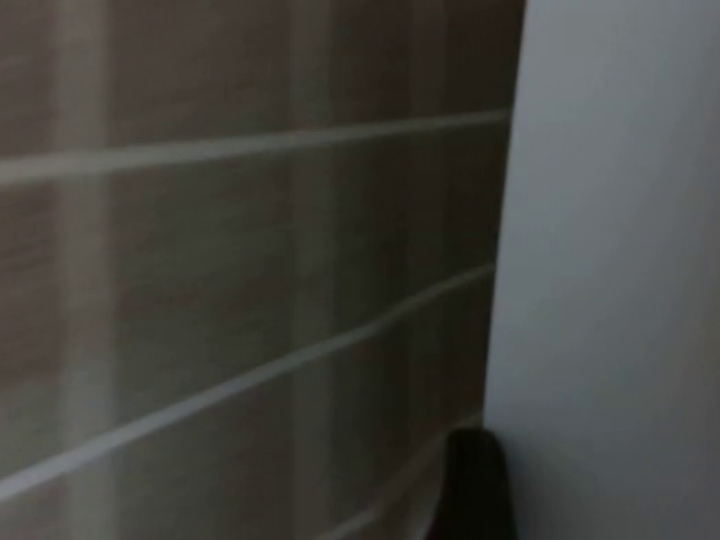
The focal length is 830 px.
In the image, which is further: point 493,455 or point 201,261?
point 201,261

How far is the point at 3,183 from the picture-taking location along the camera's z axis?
131 mm

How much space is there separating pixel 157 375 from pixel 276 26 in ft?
0.252

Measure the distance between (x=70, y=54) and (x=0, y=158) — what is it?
0.89 inches

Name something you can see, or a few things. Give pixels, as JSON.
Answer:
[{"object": "page", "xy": [662, 291]}]

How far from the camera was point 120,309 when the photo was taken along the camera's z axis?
0.497 feet

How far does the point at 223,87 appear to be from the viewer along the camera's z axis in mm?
167

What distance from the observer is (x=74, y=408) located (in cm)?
14.4

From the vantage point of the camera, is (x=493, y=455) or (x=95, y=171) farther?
(x=95, y=171)

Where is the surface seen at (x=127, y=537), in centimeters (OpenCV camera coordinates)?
(-4.3, 5.0, 15.5)

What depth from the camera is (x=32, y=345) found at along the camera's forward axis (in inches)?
5.38

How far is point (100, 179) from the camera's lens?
0.481ft

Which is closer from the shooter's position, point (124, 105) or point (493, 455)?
point (493, 455)

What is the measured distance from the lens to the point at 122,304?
152 millimetres

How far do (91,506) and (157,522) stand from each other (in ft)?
0.056

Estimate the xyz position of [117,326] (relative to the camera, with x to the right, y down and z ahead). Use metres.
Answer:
(-0.044, 0.010, 0.151)

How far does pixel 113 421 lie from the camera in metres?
0.151

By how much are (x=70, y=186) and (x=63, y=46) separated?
23 mm
